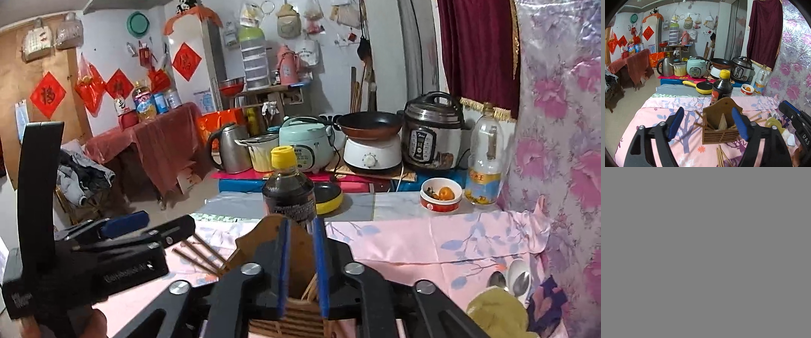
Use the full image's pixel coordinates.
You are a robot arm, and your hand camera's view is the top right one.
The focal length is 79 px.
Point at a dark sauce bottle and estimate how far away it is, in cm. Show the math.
Position in the image: (722, 87)
Edge pixels: (712, 86), (732, 89)
Apparent size = sqrt((732 - 712)^2 + (89 - 86)^2) = 20 px
Physical size ≈ 7.2 cm
Distance = focal length * physical size / apparent size = 79 * 7.2 / 20 = 28.4 cm
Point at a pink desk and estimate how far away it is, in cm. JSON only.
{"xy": [647, 120], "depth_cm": 30.1}
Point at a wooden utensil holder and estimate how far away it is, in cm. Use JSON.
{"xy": [719, 129], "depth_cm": 22.0}
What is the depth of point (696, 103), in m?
0.480
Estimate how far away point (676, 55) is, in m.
1.682
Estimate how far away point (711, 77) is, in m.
0.874
